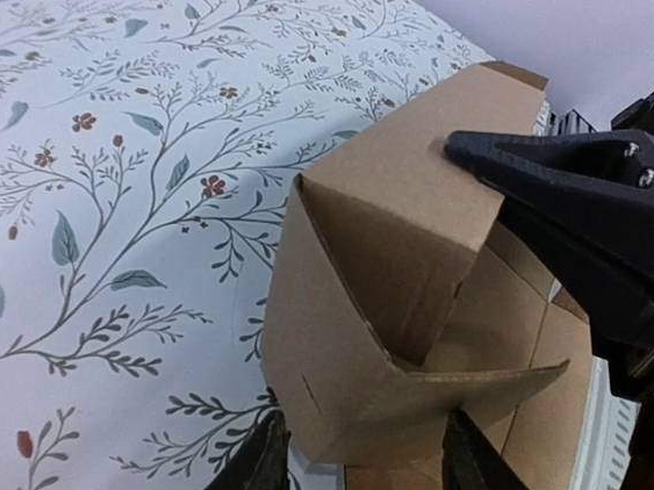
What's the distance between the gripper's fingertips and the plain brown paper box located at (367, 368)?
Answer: 0.9 inches
